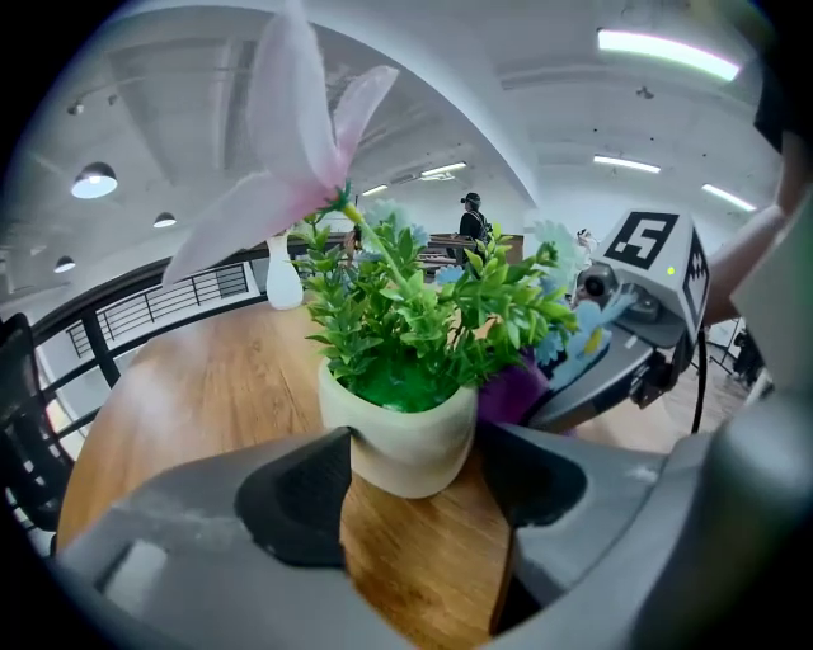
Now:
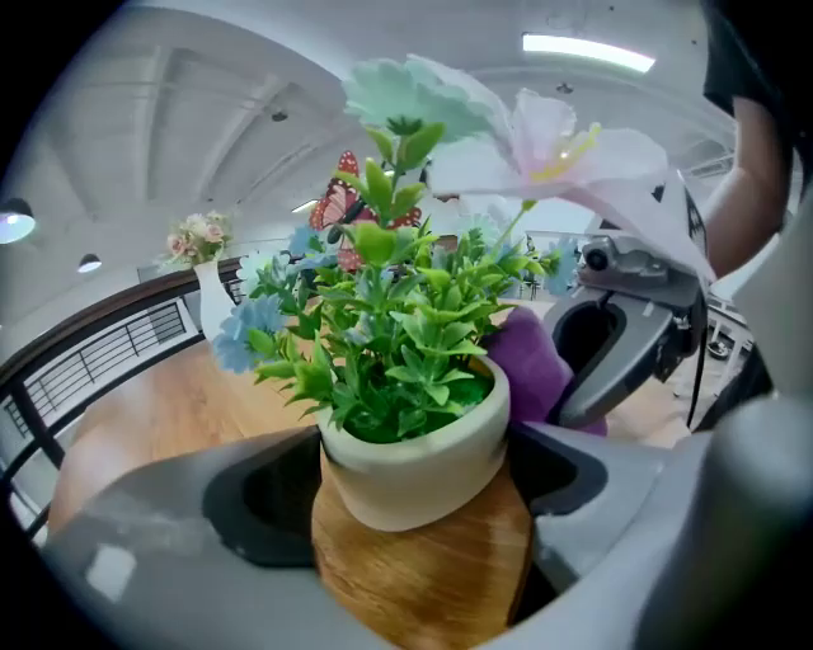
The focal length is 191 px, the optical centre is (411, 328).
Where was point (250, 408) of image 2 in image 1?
[297, 360]
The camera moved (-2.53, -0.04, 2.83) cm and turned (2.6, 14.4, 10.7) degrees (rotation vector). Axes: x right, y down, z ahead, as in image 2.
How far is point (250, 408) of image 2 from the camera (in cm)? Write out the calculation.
Same point in image 1: (297, 360)
Lens distortion: too large to triangulate
Depth ≈ 18.2 cm
